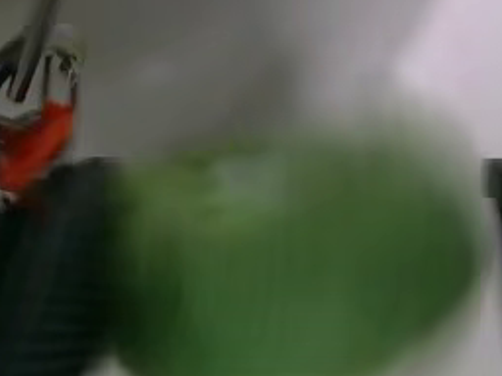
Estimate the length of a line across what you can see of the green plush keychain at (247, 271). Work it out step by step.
Actual size ≈ 4.3 cm
Endpoints: (114, 287), (477, 246)
Size in the image = √((477 - 114)² + (287 - 246)²) = 365 px
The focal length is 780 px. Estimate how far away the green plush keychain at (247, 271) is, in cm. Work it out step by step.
Depth = focal length · actual size / size in the image = 780 · 4.3 / 365 = 9.2 cm
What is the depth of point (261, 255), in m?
0.09
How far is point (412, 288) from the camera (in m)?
0.09
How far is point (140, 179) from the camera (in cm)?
9.8
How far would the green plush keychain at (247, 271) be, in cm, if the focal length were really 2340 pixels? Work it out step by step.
Depth = focal length · actual size / size in the image = 2340 · 4.3 / 365 = 27.6 cm
